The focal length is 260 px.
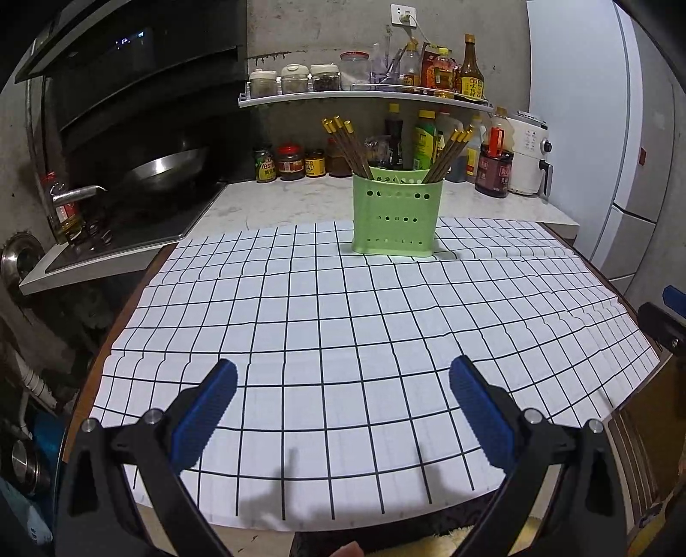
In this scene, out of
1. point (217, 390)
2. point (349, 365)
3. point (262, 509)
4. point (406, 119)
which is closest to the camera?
point (217, 390)

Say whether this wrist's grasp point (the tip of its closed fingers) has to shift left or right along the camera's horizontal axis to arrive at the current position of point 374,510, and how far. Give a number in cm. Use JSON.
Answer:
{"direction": "right", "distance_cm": 2.6}

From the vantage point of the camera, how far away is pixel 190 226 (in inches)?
22.02

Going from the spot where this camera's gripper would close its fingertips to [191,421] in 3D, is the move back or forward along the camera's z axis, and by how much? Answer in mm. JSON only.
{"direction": "back", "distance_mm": 63}

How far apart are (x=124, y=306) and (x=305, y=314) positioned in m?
0.332

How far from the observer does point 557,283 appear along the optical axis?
366 millimetres

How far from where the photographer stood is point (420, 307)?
33.6cm

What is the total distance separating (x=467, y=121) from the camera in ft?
2.358

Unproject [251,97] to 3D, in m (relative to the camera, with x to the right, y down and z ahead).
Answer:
(-0.265, -0.561, 0.589)

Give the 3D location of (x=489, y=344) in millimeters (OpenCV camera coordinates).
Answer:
(179, 68, 281)

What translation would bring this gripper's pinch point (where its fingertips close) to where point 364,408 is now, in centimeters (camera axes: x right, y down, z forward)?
(2.1, 7.9, 10.1)

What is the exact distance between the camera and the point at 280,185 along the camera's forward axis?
30.35 inches

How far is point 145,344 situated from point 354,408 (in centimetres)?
28.5

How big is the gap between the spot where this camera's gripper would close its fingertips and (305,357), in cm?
15.8

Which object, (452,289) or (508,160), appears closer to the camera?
(452,289)

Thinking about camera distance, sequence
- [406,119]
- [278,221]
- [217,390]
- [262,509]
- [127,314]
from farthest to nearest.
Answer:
[406,119], [278,221], [127,314], [262,509], [217,390]

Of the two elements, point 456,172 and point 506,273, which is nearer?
point 506,273

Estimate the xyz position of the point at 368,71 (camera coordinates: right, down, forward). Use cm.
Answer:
(7.9, -65.2, 59.0)

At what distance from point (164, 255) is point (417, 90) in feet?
2.746

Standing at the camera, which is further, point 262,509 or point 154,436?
point 262,509

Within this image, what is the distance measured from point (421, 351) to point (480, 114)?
0.892 metres

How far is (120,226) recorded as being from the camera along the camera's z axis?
2.028 ft

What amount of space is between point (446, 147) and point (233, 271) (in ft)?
1.200

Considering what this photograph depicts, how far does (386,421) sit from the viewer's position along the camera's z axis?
0.220m

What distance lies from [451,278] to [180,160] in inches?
35.26

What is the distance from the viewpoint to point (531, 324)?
0.977 ft

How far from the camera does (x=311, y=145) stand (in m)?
0.800
